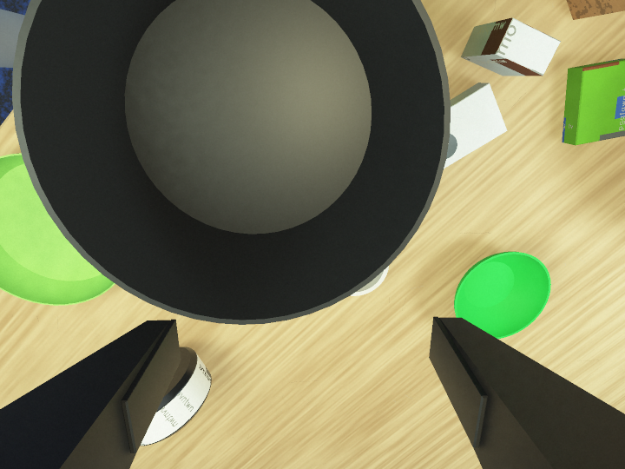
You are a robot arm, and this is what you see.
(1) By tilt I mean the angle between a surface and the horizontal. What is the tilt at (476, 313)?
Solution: 42 deg
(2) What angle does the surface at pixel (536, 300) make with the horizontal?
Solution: 58 deg
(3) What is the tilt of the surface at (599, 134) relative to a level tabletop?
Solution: 0 deg
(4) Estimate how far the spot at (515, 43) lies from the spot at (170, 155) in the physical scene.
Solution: 10.5 inches
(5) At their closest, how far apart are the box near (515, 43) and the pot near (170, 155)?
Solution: 2.7 inches
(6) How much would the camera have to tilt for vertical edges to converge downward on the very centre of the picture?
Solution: 23 deg
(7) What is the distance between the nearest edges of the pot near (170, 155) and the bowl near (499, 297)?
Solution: 5.1 inches
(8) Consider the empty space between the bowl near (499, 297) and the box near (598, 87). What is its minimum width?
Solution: 4.0 inches
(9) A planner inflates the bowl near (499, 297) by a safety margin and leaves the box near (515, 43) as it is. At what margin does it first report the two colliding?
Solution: 5.9 inches
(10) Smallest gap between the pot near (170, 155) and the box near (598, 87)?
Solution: 6.5 inches
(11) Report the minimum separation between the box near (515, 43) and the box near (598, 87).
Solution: 2.1 inches
